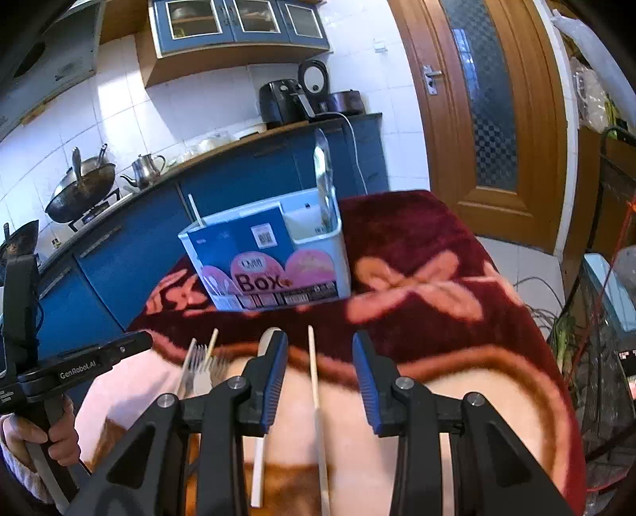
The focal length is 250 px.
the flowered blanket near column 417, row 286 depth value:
251 millimeters
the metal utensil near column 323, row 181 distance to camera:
252 millimeters
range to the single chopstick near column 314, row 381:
190 millimeters
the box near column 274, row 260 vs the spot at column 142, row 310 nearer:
The box near column 274, row 260
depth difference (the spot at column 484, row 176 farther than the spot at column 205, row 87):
139 millimeters
